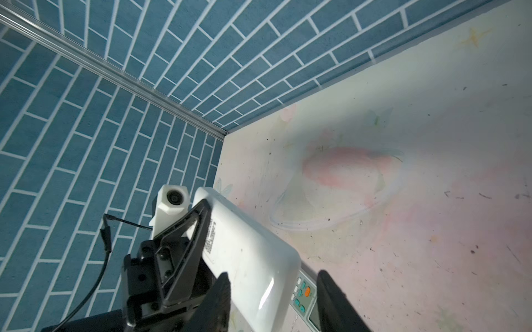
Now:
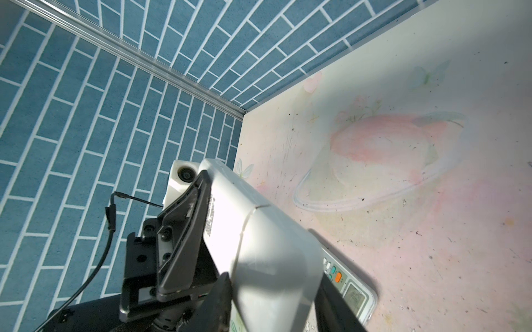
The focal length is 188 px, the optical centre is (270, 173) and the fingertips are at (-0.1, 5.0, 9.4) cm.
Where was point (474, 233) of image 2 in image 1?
[411, 248]
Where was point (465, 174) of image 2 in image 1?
[404, 199]
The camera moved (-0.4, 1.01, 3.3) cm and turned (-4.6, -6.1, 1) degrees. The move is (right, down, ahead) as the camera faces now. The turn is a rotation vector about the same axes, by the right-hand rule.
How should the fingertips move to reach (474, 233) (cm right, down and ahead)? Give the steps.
Same point in image 1: (411, 248)
Lens distortion: small
Without the rotation = (411, 248) rotated by (4.6, 6.1, -1) degrees = (441, 234)
Shift in x = 441 - 474 = -33 px
Pixels from centre = 441 - 270 = 171 px
Depth = (focal length · move right - pixels from centre · move ahead) / shift = (188 · (-0.4) - 171 · 3.3) / (-33) = (-75.2 - 564.3) / (-33) = -639.5 / (-33) = 19.4 cm
Right of the camera ≈ 21.2 cm
Down from the camera ≈ 5.7 cm
From the fingertips = (right, down, depth) - fingertips = (21.2, 5.7, 19.4) - (-0.1, 5.0, 9.4) = (21.3, 0.7, 10.0) cm
Would the fingertips close on that exact spot? no
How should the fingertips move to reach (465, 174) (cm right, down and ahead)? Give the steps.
Same point in image 1: (404, 199)
Lens distortion: small
Without the rotation = (404, 199) rotated by (4.6, 6.1, -1) degrees = (436, 183)
Shift in x = 436 - 465 = -29 px
Pixels from centre = 436 - 270 = 166 px
Depth = (focal length · move right - pixels from centre · move ahead) / shift = (188 · (-0.4) - 166 · 3.3) / (-29) = (-75.2 - 547.8) / (-29) = -623 / (-29) = 21.5 cm
Right of the camera ≈ 22.4 cm
Down from the camera ≈ 0.0 cm
From the fingertips = (right, down, depth) - fingertips = (22.4, 0.0, 21.5) - (-0.1, 5.0, 9.4) = (22.5, -5.0, 12.1) cm
Would the fingertips close on that exact spot? no
